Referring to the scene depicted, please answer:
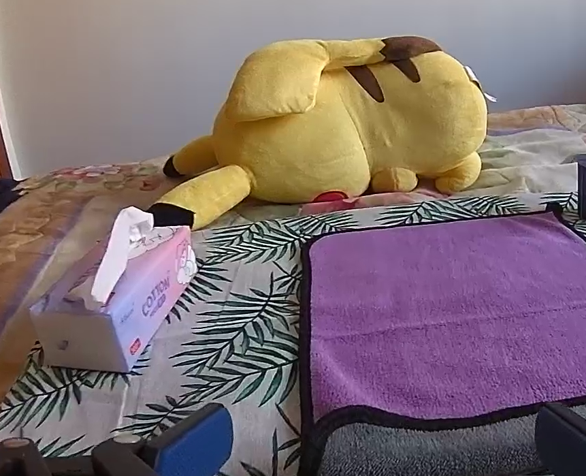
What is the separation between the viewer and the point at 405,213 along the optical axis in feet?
1.841

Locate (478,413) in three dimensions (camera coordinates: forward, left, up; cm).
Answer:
(26.9, -10.6, -10.2)

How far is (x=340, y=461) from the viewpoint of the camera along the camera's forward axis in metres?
0.233

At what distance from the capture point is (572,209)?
52.7cm

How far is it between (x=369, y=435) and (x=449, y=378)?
83 millimetres

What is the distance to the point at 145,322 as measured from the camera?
0.387 meters

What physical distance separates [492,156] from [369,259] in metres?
0.421

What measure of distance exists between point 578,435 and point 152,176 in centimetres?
86.3

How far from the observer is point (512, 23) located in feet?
4.910

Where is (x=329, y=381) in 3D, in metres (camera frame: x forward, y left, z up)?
(0.311, -0.022, -0.090)

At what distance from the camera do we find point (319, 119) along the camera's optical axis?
2.095ft

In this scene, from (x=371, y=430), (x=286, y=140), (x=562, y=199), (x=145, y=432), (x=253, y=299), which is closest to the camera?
(x=371, y=430)

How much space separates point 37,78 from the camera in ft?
5.289

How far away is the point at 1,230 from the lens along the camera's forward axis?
2.170ft

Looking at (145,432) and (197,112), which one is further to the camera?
(197,112)

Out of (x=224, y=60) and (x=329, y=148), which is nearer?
(x=329, y=148)

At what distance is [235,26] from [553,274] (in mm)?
1430

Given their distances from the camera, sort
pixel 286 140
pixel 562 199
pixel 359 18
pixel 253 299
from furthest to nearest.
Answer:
pixel 359 18
pixel 286 140
pixel 562 199
pixel 253 299

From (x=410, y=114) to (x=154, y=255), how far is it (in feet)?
1.297

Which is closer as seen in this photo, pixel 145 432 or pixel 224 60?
pixel 145 432

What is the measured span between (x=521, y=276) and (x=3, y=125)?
184.8cm

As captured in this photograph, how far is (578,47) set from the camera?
1.504 meters

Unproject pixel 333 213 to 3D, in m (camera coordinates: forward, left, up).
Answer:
(0.581, -0.046, 0.028)
